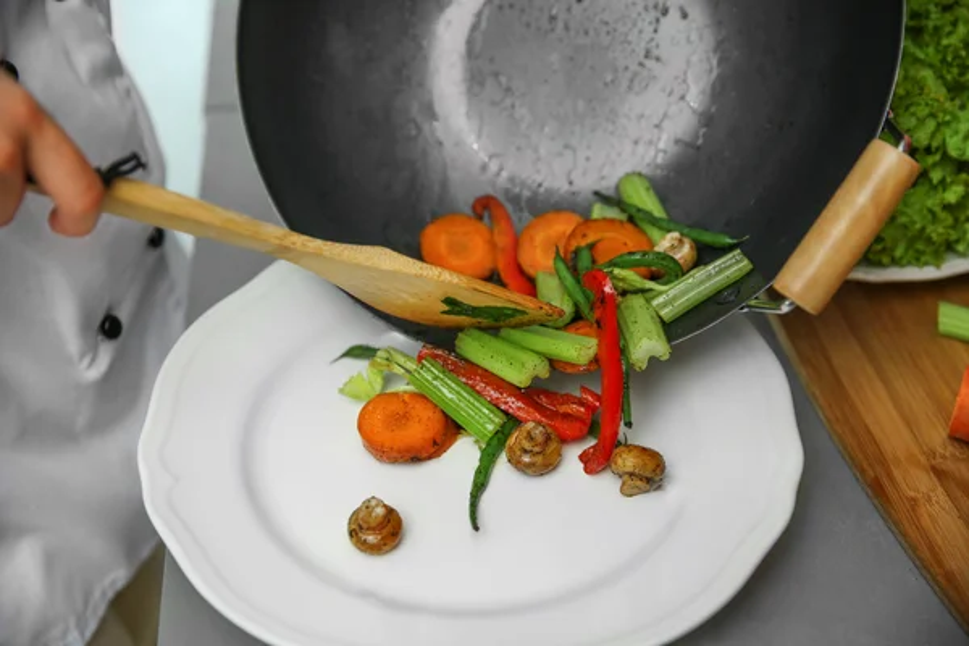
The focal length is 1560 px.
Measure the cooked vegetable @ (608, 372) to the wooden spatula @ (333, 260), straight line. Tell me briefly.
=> The real-world distance between the cooked vegetable @ (608, 372) and the wooden spatula @ (333, 260) is approximately 5.6 inches.
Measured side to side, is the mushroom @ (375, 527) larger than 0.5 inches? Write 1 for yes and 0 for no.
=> 1
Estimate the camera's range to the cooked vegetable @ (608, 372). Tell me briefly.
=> Relative to the camera, the cooked vegetable @ (608, 372) sits at a depth of 28.7 inches.
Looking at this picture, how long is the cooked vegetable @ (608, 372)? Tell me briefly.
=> The real-world length of the cooked vegetable @ (608, 372) comes to approximately 3.6 inches.
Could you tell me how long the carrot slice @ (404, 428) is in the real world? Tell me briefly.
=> At full length, the carrot slice @ (404, 428) measures close to 1.9 inches.
